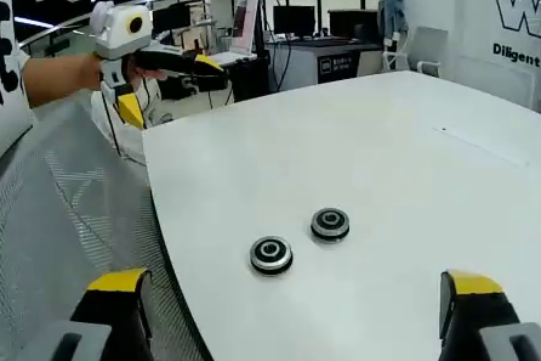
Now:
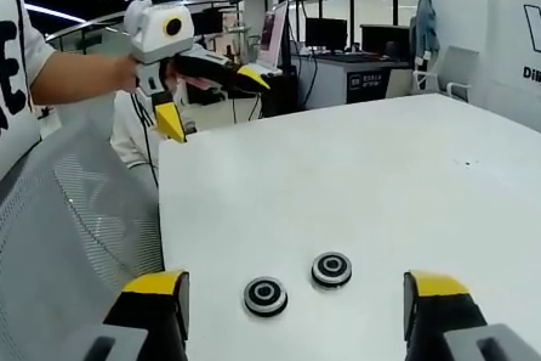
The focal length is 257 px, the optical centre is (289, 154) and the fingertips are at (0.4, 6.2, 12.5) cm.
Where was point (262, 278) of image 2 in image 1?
[266, 238]
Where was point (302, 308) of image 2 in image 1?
[306, 262]
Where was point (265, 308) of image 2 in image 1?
[272, 265]
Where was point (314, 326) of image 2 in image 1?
[319, 280]
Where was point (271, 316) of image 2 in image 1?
[278, 273]
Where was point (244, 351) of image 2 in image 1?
[257, 310]
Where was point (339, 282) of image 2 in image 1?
[338, 235]
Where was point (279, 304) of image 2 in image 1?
[285, 260]
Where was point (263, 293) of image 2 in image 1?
[269, 251]
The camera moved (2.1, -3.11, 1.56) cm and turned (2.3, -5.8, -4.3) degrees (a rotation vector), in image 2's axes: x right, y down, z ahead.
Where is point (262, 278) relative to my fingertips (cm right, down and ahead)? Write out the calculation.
Match in image 1: (266, 238)
Lens distortion: too large to triangulate
Depth ≈ 24.0 cm
Right of the camera ≈ -2.8 cm
Down from the camera ≈ 12.7 cm
Offset = (right, down, depth) - fingertips = (-2.8, 12.7, 24.0) - (0.4, 6.2, 12.5) = (-3.2, 6.5, 11.5) cm
Is that point where the fingertips would close? no
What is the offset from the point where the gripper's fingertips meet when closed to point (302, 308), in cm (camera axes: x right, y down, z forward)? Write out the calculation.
Match in image 1: (306, 262)
Lens distortion: too large to triangulate
Depth ≈ 22.5 cm
Right of the camera ≈ 1.3 cm
Down from the camera ≈ 15.4 cm
Offset = (right, down, depth) - fingertips = (1.3, 15.4, 22.5) - (0.4, 6.2, 12.5) = (0.9, 9.2, 10.0) cm
Is that point where the fingertips would close? no
